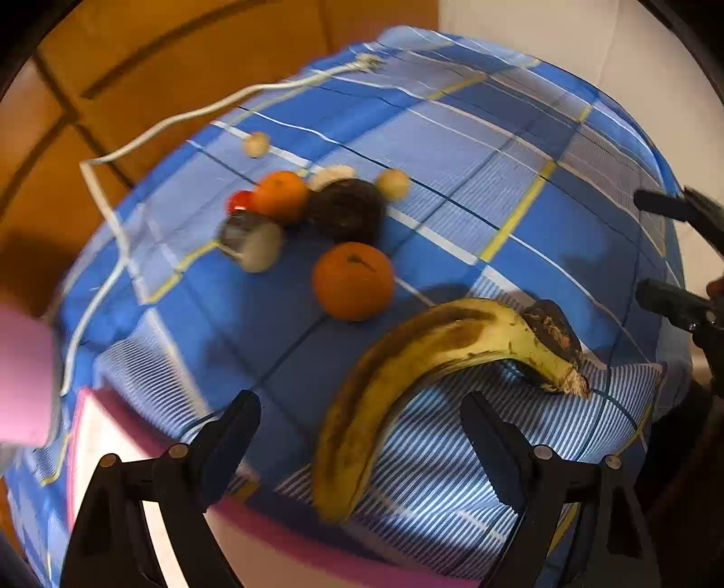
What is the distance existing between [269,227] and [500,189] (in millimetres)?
168

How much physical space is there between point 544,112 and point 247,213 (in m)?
0.374

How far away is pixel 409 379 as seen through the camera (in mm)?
107

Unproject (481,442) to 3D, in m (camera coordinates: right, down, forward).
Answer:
(0.043, 0.045, 0.085)

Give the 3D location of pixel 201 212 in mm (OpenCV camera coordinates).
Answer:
(-132, -86, 194)

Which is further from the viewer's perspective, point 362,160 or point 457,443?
point 362,160

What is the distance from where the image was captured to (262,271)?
6.42 inches

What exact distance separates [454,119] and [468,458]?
286mm

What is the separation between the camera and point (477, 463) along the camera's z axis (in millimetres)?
105

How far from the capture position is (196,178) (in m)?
0.216

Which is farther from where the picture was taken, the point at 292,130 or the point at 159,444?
the point at 292,130

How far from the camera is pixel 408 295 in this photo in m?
0.151

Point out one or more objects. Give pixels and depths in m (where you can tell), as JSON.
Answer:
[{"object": "pink shallow box", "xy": [109, 443]}, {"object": "spotted yellow banana", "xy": [407, 376], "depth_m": 0.107}, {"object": "orange", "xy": [353, 281], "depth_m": 0.125}]

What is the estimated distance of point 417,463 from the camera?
0.363ft

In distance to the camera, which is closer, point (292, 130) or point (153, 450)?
point (153, 450)

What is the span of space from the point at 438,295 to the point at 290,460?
4.59 inches

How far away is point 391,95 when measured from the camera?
241mm

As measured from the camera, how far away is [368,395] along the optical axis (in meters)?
0.105
